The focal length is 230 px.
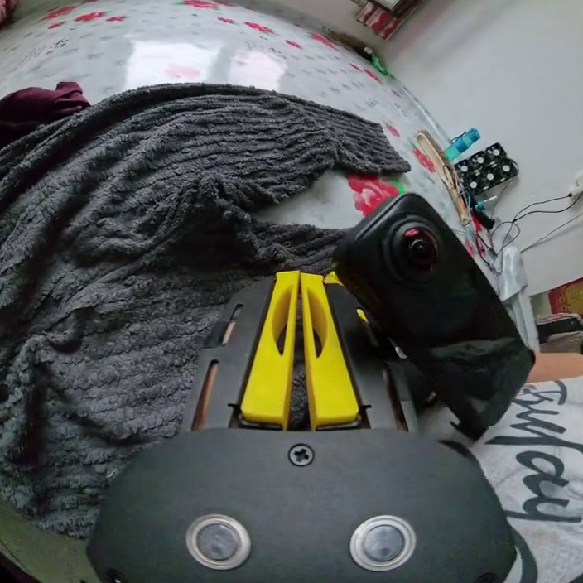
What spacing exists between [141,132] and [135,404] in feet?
1.293

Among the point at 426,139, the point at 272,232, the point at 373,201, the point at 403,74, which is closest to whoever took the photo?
the point at 272,232

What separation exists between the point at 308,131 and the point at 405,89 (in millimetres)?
1857

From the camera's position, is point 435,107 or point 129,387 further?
point 435,107

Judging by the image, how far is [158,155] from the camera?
28.3 cm

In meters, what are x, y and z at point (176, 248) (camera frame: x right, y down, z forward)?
(-0.139, -0.050, 0.261)

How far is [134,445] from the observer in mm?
186

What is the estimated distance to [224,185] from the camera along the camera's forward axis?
10.33 inches

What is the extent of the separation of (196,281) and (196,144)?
239 mm

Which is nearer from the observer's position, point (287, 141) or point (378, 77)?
point (287, 141)

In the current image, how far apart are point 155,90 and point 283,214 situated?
1.164 feet

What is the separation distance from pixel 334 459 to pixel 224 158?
414 mm

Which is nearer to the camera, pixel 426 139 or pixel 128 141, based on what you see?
pixel 128 141

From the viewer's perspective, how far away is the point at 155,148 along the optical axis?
10.87 inches

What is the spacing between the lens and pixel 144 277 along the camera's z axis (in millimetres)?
248

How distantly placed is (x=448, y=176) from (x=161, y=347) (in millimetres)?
1241

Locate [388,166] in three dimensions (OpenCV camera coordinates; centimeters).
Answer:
(28.8, -37.0, 59.6)

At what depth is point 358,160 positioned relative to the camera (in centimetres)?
52.4

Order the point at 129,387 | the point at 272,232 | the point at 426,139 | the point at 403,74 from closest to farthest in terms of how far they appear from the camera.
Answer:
1. the point at 129,387
2. the point at 272,232
3. the point at 426,139
4. the point at 403,74

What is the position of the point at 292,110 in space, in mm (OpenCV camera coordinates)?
(-4, -435, 461)

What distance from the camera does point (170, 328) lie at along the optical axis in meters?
0.252

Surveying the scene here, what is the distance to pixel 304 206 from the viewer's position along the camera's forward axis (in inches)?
16.23

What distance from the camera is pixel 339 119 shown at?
572 mm
